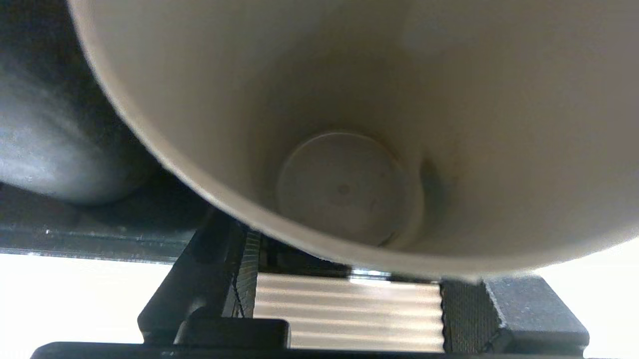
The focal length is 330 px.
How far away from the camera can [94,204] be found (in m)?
0.146

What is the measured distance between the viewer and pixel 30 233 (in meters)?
0.145

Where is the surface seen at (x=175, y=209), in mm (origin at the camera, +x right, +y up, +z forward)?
(-68, -12, 153)

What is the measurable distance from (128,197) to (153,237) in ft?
0.075

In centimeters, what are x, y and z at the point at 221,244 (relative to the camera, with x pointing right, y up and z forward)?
(-2.5, -1.6, 8.3)

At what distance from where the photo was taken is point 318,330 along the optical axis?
5.71 inches

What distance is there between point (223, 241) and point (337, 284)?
8.2 cm

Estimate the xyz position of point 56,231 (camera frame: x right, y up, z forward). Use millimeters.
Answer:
(-119, -22, 146)

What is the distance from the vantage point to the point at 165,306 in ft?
0.223

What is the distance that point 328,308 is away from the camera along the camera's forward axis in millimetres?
148

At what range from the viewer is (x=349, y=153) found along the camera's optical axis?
0.139m

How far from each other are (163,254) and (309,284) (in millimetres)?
67

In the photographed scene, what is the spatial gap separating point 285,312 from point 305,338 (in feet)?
0.046

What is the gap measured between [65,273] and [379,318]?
138 millimetres

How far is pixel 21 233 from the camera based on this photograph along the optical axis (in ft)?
0.474

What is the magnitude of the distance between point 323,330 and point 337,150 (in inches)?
3.15

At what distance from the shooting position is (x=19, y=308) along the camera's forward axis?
132mm

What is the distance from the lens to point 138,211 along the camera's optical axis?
151mm
